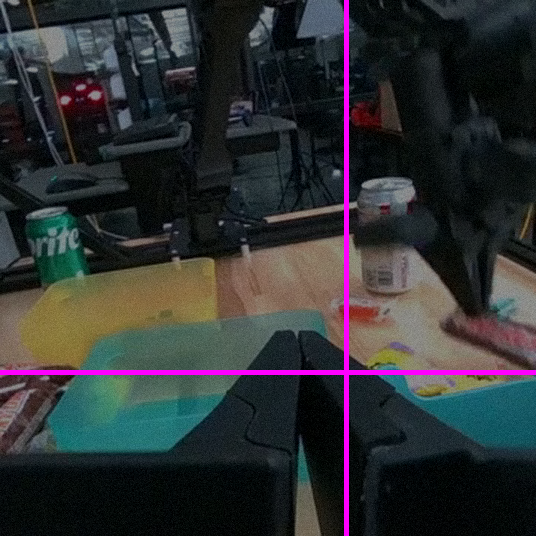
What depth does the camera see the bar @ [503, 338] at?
~381 millimeters
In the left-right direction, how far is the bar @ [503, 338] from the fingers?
Right: 186 millimeters
